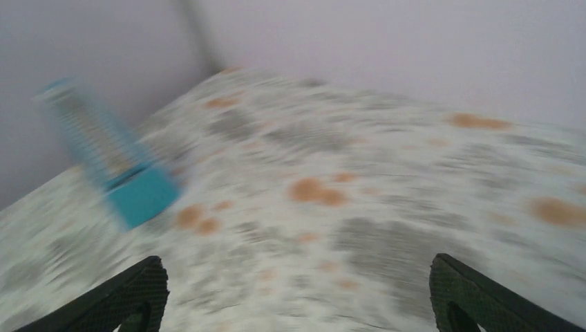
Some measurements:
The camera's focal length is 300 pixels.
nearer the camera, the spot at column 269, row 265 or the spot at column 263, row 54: the spot at column 269, row 265
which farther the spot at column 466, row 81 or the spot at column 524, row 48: the spot at column 466, row 81
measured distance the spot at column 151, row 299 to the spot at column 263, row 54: 67.6 cm
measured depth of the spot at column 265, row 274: 33.3 cm
